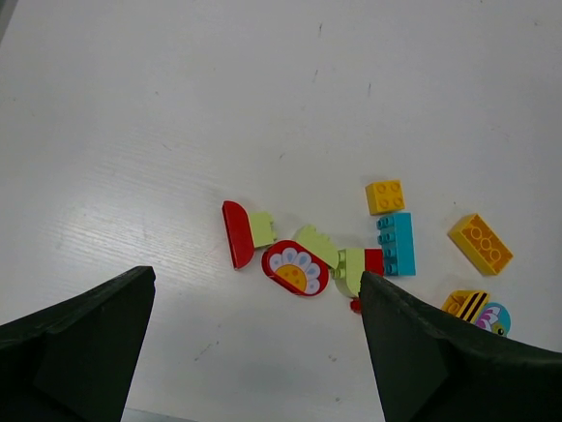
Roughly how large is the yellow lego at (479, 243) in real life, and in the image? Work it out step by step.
True size ≈ 7.0 cm
Edge pixels: (459, 220), (502, 269)
Size in the image = √((502 − 459)² + (269 − 220)²) = 65 px
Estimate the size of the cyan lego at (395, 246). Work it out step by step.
True size ≈ 6.0 cm
Edge pixels: (393, 214), (398, 274)
Size in the image = √((398 − 393)² + (274 − 214)²) = 60 px
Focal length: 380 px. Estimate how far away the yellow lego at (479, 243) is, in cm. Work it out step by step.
Depth = focal length × true size / size in the image = 380 × 7.0 / 65 = 40.9 cm
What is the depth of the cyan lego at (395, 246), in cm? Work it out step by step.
Depth = focal length × true size / size in the image = 380 × 6.0 / 60 = 38.0 cm
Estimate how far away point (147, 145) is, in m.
0.37
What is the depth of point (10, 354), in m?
0.07
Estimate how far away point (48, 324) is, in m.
0.09
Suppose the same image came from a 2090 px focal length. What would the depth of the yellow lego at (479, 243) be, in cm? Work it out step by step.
Depth = focal length × true size / size in the image = 2090 × 7.0 / 65 = 225.1 cm
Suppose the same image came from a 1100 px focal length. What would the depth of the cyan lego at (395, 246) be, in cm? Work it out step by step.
Depth = focal length × true size / size in the image = 1100 × 6.0 / 60 = 110.0 cm
